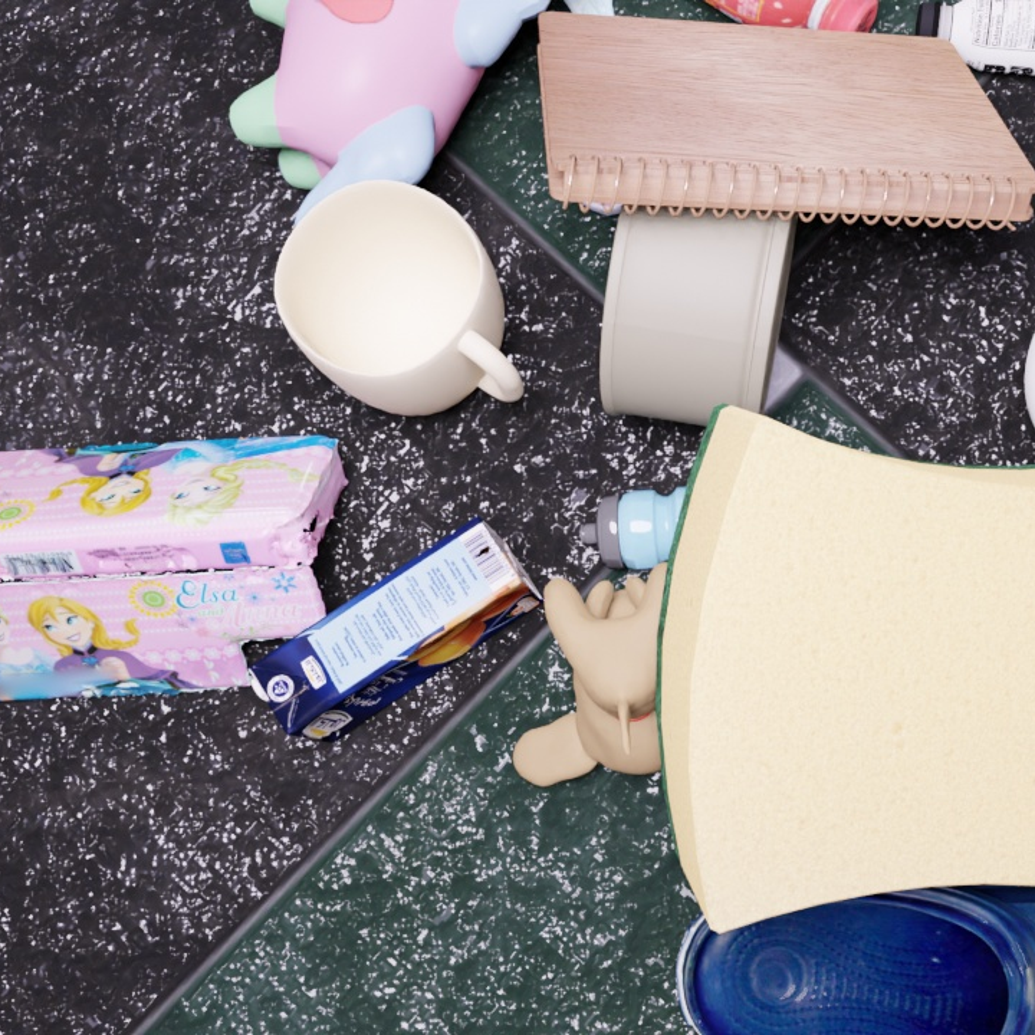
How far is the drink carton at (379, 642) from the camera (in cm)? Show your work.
Edge pixels: (274, 715), (515, 556)
Actual size ≈ 13.9 cm
Size in pixels = √((515 - 274)² + (715 - 556)²) = 289 px
Focal length ≈ 1320 px
Depth = focal length · actual size / size in pixels = 1320 · 13.9 / 289 = 63.5 cm
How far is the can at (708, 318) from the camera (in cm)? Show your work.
Edge pixels: (695, 216), (695, 425)
Actual size ≈ 9.9 cm
Size in pixels = 425 - 216 = 209 px
Depth = focal length · actual size / size in pixels = 1320 · 9.9 / 209 = 62.5 cm
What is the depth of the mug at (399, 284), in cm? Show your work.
Edge pixels: (274, 298), (502, 298)
Actual size ≈ 11.2 cm
Size in pixels = 502 - 274 = 228 px
Depth = focal length · actual size / size in pixels = 1320 · 11.2 / 228 = 64.8 cm
